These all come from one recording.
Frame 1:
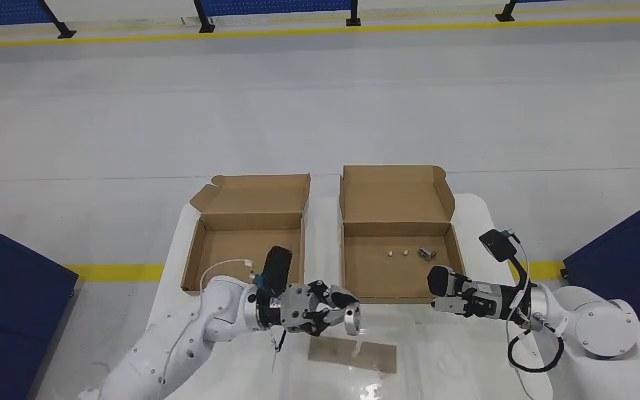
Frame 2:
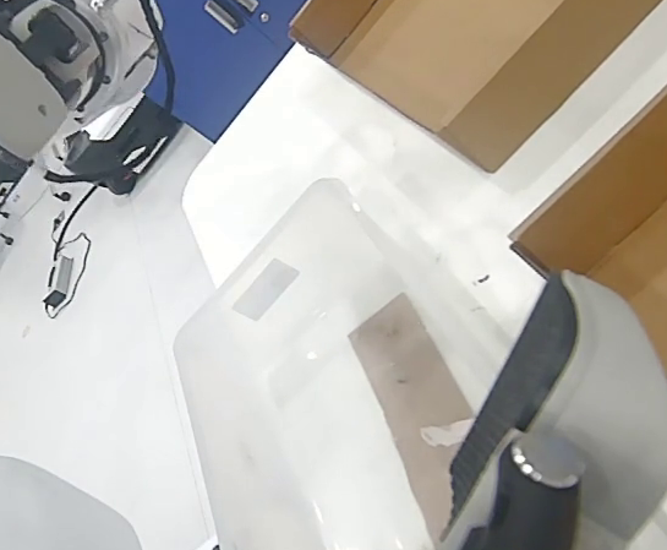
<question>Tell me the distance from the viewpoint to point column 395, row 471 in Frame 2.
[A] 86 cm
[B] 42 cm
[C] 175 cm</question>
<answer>[B]</answer>
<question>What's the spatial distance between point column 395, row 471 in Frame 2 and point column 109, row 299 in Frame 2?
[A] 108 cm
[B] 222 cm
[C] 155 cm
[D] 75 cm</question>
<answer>[B]</answer>
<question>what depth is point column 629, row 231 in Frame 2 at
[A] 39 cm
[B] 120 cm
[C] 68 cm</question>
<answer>[A]</answer>
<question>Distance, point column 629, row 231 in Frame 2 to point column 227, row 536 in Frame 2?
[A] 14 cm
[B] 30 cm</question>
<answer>[B]</answer>
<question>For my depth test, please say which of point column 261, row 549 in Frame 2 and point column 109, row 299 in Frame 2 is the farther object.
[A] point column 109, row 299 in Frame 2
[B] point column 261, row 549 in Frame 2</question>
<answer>[A]</answer>
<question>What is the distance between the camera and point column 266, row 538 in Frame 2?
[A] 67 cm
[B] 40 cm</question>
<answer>[B]</answer>
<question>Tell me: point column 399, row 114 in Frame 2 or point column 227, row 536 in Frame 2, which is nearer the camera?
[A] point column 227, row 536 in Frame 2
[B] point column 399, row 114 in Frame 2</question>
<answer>[A]</answer>
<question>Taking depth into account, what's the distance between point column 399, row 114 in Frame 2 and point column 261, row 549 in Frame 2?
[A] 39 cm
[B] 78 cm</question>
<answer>[A]</answer>
